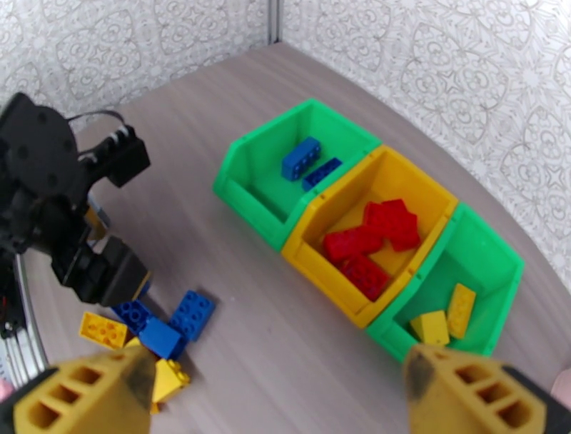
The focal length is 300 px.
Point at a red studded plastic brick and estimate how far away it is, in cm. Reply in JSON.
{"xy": [342, 245], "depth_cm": 33.1}
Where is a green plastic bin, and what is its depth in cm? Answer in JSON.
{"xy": [260, 154], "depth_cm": 37.8}
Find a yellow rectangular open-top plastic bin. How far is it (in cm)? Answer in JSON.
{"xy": [385, 177], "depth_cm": 37.0}
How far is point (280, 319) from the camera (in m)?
0.312
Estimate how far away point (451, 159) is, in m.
0.456
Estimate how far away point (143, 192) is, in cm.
39.4
